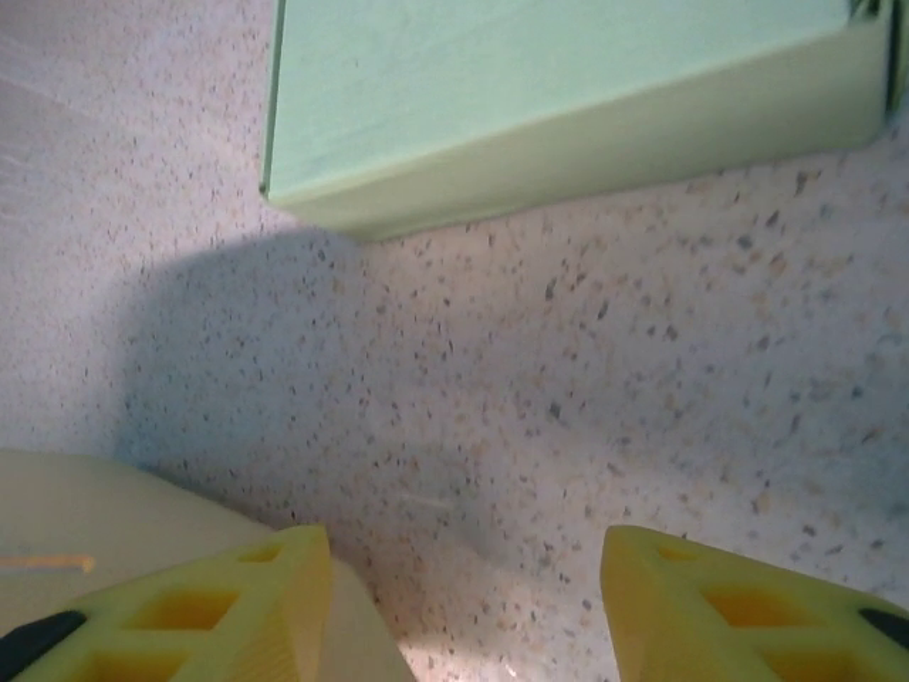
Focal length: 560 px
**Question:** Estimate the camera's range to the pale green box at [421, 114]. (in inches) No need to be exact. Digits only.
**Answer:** 5

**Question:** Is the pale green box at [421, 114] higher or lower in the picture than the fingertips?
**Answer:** higher

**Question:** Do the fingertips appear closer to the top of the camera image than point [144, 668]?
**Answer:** yes

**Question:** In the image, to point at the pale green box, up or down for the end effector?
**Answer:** up

